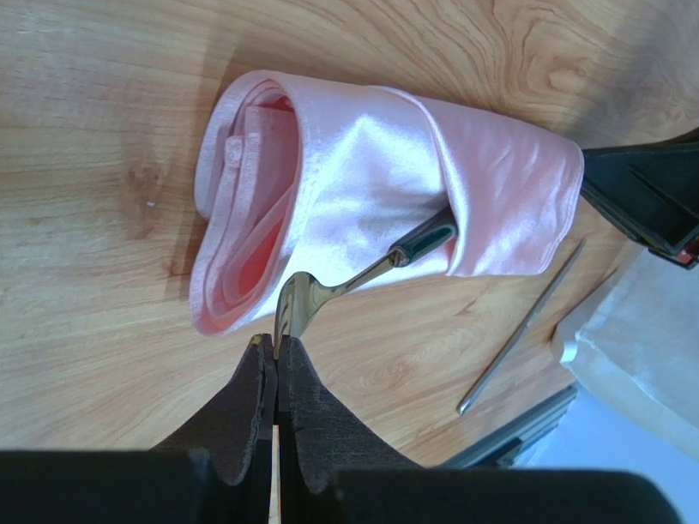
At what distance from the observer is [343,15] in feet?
0.614

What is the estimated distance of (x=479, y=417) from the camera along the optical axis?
0.579 meters

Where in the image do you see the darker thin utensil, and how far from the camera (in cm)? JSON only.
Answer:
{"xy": [519, 329], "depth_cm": 51.6}

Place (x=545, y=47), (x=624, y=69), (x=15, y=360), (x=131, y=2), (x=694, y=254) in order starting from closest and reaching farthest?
1. (x=131, y=2)
2. (x=15, y=360)
3. (x=545, y=47)
4. (x=694, y=254)
5. (x=624, y=69)

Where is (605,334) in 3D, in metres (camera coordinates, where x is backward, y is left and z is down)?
(-0.603, -0.260, 0.074)

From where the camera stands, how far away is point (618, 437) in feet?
2.934

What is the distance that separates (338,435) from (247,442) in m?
0.014

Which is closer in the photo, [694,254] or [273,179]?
[273,179]

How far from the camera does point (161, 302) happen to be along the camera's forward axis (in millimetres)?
189

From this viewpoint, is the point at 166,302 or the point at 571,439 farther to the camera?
the point at 571,439

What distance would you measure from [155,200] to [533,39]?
20.9cm

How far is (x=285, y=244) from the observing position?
175 millimetres

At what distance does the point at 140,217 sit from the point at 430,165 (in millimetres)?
116

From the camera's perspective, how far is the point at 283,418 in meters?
0.090

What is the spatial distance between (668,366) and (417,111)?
0.490 meters

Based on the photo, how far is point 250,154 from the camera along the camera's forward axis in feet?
0.557

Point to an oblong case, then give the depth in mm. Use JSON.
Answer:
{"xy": [393, 171], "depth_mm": 214}

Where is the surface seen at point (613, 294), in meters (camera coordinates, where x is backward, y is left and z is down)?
(-0.613, -0.271, 0.035)

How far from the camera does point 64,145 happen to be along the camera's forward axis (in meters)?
0.138

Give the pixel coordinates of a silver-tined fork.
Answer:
[354,277]
